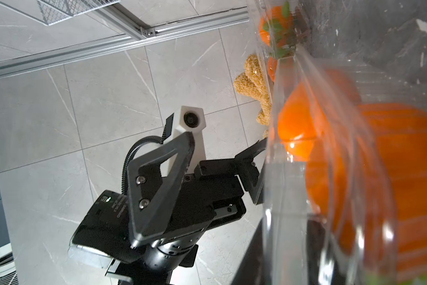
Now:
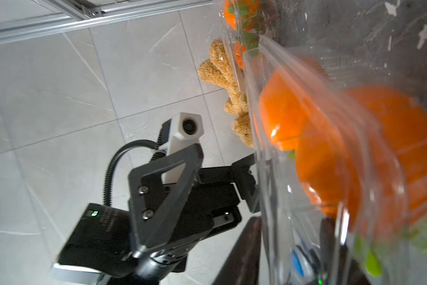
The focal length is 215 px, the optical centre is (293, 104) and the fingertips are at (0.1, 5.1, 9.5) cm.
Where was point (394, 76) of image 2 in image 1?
out of view
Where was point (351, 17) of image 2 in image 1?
[382, 33]
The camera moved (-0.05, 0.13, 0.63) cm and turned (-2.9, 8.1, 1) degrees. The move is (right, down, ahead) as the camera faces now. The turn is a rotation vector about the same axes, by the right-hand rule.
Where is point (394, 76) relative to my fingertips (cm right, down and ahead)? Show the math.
Same point in image 1: out of view, so can't triangulate
Estimated depth ≈ 12.3 cm
Right of the camera ≈ 5.9 cm
Down from the camera ≈ -1.5 cm
Offset = (right, down, depth) - fingertips = (5.9, -1.5, 12.3) - (0.1, 5.1, 9.5) = (5.8, -6.6, 2.8) cm
Between the fingers? no
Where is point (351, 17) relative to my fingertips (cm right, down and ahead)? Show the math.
Same point in image 1: (382, 33)
Lens distortion: small
With the camera's turn undone = (382, 33) rotated by (2.9, -8.1, -1) degrees = (348, 23)
Parallax in y = 23 - 17 = 6 px, too small to triangulate
Estimated depth ≈ 14.5 cm
Right of the camera ≈ 4.0 cm
Down from the camera ≈ -5.5 cm
Offset = (right, down, depth) - fingertips = (4.0, -5.5, 14.5) - (0.1, 5.1, 9.5) = (3.9, -10.6, 5.0) cm
Between the fingers? no
